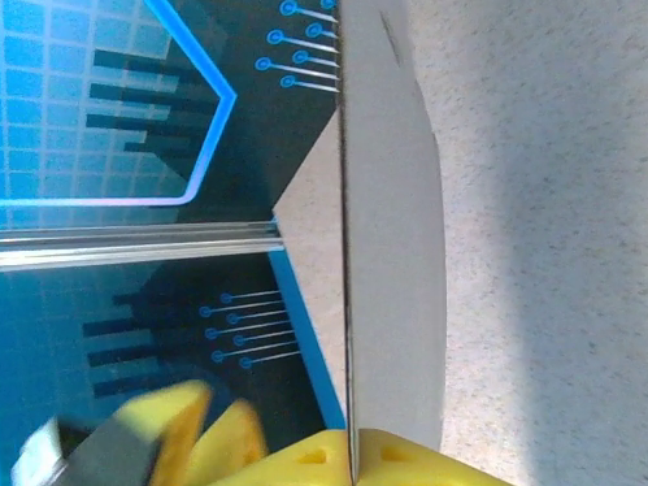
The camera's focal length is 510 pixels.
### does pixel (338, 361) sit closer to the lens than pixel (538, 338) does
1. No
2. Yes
1. No

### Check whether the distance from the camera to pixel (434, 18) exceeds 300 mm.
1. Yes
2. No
1. Yes

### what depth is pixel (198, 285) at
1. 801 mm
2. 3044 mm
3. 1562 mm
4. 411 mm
1. 801 mm

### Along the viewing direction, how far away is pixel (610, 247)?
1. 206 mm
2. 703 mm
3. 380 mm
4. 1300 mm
3. 380 mm

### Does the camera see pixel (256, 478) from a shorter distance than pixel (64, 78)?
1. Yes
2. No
1. Yes

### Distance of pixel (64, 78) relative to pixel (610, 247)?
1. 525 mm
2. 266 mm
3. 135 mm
1. 525 mm

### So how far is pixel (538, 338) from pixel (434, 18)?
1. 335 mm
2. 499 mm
1. 335 mm

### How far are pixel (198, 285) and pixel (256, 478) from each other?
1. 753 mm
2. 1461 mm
1. 753 mm

